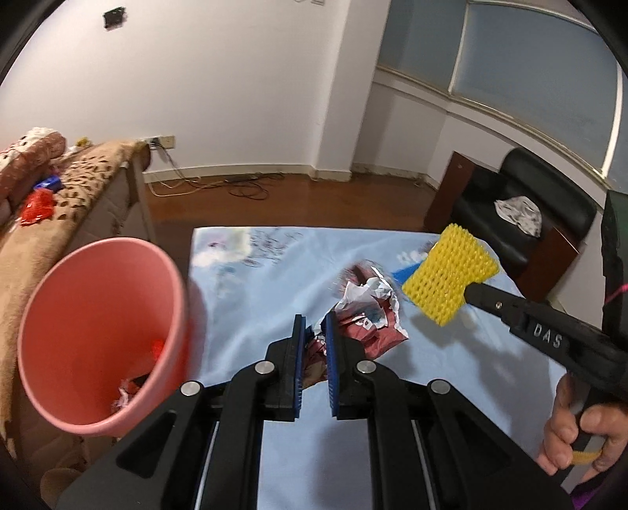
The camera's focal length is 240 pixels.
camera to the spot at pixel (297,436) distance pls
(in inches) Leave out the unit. 6.0
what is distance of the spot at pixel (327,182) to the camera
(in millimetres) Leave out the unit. 1737
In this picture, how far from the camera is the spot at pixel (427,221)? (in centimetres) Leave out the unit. 143.0
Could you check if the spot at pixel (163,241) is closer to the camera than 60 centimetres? no
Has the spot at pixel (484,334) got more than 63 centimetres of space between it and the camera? no
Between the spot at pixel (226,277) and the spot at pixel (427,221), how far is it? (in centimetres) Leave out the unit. 146.1
